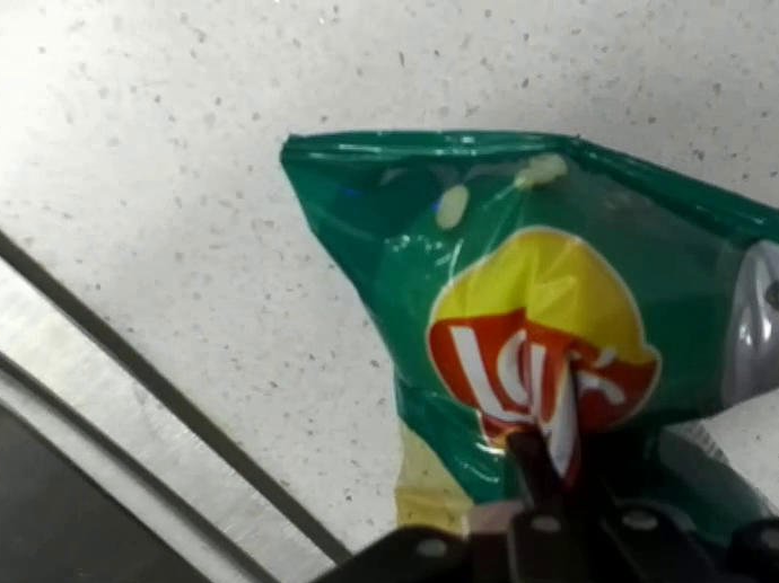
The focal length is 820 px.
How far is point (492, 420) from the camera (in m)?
0.155
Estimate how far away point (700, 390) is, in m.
0.146
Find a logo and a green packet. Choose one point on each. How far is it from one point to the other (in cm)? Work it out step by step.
Logo: at (542, 356), depth ≈ 14.1 cm
Green packet: at (597, 297), depth ≈ 13.8 cm
Gap in the image plane ≈ 1.3 cm
Depth gap = 14.1 - 13.8 = 0.3 cm
Distance = √(gap in the image plane² + depth gap²) = √(1.3² + 0.3²) = 1.3 cm
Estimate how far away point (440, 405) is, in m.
0.165
